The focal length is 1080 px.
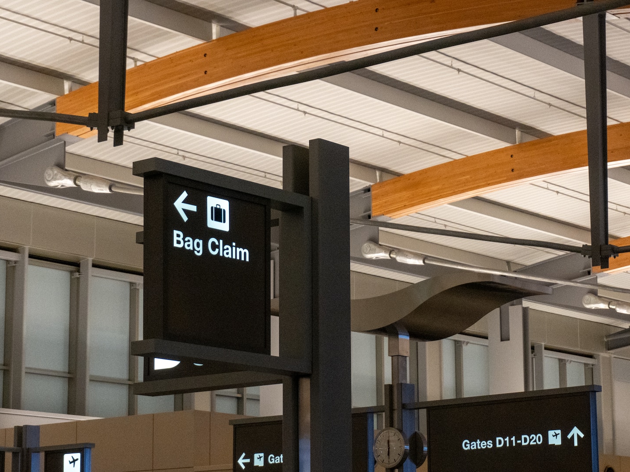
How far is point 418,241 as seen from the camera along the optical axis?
20.4m

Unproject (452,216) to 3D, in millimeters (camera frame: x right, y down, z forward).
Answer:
(2363, -335, 18522)

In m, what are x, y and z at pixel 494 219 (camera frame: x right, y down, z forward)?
(3.08, -0.28, 18.47)

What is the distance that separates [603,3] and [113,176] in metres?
12.7

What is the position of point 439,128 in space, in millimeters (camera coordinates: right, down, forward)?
(1699, -1472, 14681)

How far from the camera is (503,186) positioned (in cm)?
1427

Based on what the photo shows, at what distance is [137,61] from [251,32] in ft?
7.88

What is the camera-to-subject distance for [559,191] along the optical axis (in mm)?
17265

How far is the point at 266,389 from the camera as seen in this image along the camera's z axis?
1844cm

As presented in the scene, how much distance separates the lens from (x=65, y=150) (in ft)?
48.8

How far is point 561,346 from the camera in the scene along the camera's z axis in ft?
82.9

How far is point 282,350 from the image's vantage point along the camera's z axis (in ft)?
12.4

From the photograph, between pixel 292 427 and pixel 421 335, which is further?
pixel 421 335

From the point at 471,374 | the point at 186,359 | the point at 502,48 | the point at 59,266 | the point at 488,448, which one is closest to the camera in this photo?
the point at 186,359

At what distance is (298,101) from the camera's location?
1374cm

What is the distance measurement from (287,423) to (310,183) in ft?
2.89

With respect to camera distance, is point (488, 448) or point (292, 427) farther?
point (488, 448)

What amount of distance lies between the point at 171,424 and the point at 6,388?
4.61 m

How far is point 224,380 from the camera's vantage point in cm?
385

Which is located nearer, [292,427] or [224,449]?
[292,427]

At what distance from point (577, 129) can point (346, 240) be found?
11570mm

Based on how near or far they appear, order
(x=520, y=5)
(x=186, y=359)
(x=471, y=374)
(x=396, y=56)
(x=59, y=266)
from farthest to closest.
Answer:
(x=471, y=374)
(x=59, y=266)
(x=520, y=5)
(x=396, y=56)
(x=186, y=359)

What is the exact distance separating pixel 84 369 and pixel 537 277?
7.70m
